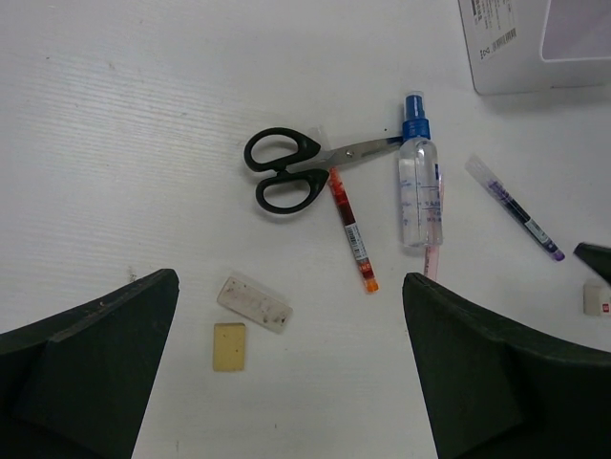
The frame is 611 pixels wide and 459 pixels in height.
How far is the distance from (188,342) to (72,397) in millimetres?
193

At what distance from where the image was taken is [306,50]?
30.8 cm

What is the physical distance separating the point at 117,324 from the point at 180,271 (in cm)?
17.2

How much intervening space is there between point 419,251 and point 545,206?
0.510 ft

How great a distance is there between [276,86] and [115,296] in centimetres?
23.6

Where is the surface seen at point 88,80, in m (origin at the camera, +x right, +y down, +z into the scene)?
(-0.150, -0.109, 0.260)

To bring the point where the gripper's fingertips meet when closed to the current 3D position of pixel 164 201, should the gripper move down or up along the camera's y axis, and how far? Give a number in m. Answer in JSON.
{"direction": "up", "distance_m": 0.042}

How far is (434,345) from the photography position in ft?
0.371

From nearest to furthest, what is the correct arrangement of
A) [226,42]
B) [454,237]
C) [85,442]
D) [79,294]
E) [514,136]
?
[85,442], [79,294], [226,42], [454,237], [514,136]

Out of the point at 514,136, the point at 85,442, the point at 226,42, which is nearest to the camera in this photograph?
the point at 85,442

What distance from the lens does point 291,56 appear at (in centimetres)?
30.4

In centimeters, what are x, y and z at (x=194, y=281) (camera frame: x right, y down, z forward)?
(-7.8, 3.4, 27.3)

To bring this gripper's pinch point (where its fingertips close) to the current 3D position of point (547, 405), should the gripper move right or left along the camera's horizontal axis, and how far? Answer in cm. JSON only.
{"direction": "right", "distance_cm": 4.7}

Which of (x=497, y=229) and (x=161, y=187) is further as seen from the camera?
(x=497, y=229)

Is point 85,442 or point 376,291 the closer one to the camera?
point 85,442

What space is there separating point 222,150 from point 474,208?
0.235m

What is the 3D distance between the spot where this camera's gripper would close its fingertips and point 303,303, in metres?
0.151

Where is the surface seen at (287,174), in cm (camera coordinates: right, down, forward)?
(-1.0, -4.5, 27.7)

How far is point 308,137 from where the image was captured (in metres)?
0.287

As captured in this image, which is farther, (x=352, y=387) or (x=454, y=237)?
(x=454, y=237)

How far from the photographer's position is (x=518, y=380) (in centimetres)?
7.0

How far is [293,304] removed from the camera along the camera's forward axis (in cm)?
29.4

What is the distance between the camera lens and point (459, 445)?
9.6 centimetres

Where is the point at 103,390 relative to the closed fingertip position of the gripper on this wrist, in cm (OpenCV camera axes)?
(-4.6, 2.3, -5.3)

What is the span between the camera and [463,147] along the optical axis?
348mm

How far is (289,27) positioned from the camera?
12.00 inches

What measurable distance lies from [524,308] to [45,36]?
1.496ft
